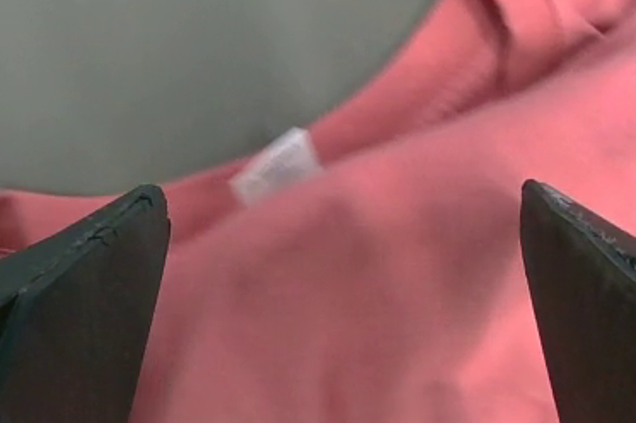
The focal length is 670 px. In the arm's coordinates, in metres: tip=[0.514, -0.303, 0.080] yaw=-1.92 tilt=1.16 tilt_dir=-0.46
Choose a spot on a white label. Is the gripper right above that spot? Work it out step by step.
White label: pixel (287, 161)
Spot straight below the gripper: (328, 208)
Offset right in the image ≈ -0.007 m
Offset up in the image ≈ 0.016 m
Image right, in the arm's axes = (cos(yaw), sin(yaw)) = (cos(-1.92), sin(-1.92)) = (-0.342, -0.940)
Image up, in the arm's axes = (-sin(yaw), cos(yaw)) = (0.940, -0.342)
Move = offset right × image right + offset up × image up = -0.007 × (-0.342, -0.940) + 0.016 × (0.940, -0.342) = (0.017, 0.001) m
Target = tip + move = (0.514, -0.303) + (0.017, 0.001) = (0.531, -0.302) m
Length of the move = √(0.017² + 0.001²) = 0.017 m
Lined up (within 0.02 m)? 0.017 < 0.02, so yes
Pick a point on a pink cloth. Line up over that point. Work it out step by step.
Pink cloth: pixel (345, 370)
Spot straight below the gripper: (328, 208)
Offset right in the image ≈ 0.004 m
Offset up in the image ≈ -0.038 m
Image right, in the arm's axes = (cos(yaw), sin(yaw)) = (cos(-1.92), sin(-1.92)) = (-0.342, -0.940)
Image up, in the arm's axes = (-sin(yaw), cos(yaw)) = (0.940, -0.342)
Move = offset right × image right + offset up × image up = 0.004 × (-0.342, -0.940) + (-0.038) × (0.940, -0.342) = (-0.037, 0.009) m
Target = tip + move = (0.514, -0.303) + (-0.037, 0.009) = (0.477, -0.294) m
Length of the move = √((-0.037)² + 0.009²) = 0.038 m
Lined up already (within 0.02 m)? 0.038 ≥ 0.02, so no
